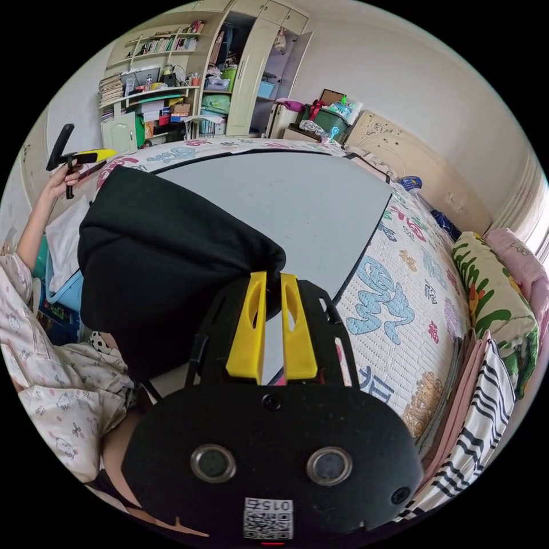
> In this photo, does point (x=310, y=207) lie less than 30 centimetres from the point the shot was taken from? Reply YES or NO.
NO
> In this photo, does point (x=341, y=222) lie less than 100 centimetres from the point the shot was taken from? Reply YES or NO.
YES
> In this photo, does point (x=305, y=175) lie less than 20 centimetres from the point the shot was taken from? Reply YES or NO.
NO
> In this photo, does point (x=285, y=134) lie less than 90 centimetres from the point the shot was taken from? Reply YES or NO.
NO
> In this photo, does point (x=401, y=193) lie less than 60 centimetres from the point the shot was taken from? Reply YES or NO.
NO
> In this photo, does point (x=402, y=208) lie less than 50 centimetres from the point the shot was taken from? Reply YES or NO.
NO
